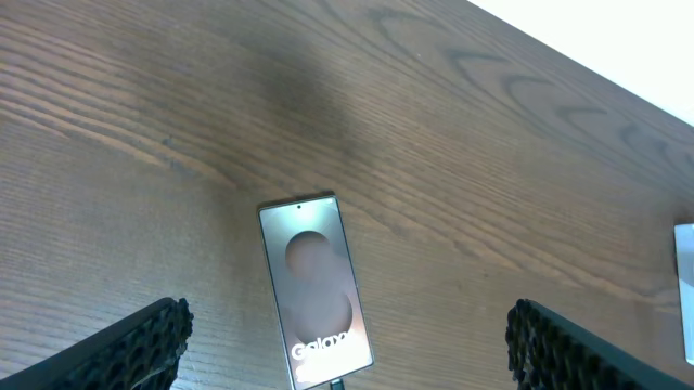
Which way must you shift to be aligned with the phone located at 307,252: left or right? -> left
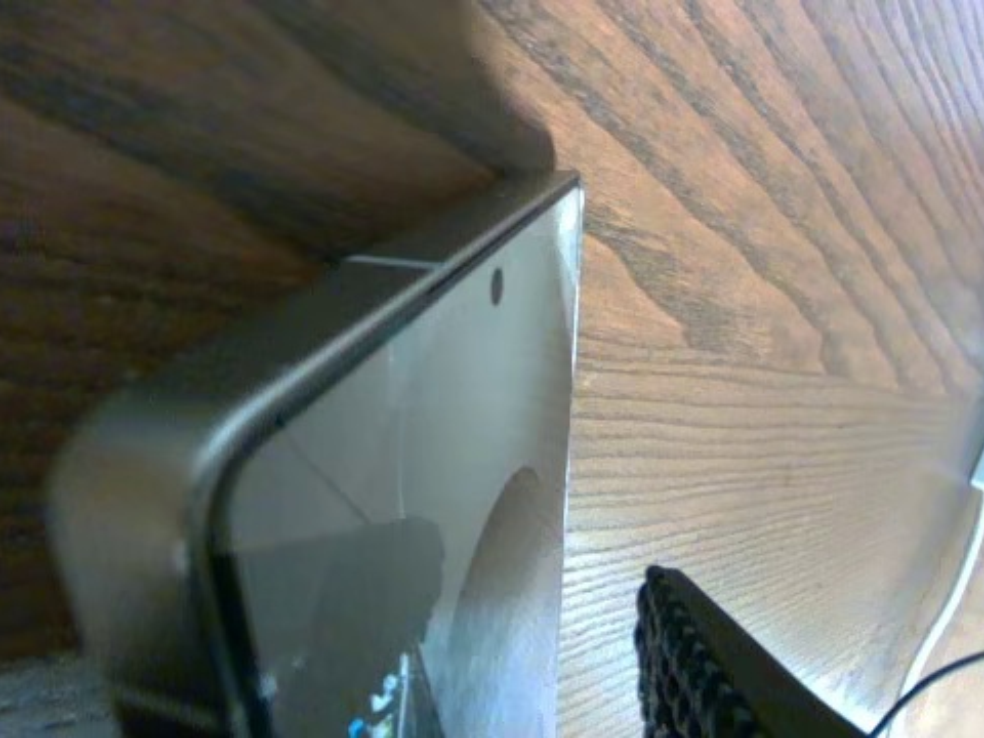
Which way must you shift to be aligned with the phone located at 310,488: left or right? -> left
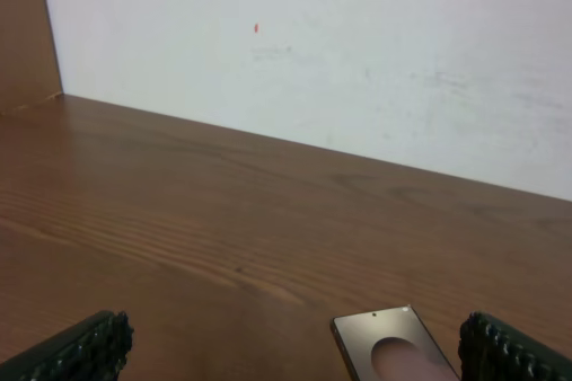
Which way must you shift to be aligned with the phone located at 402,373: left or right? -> right
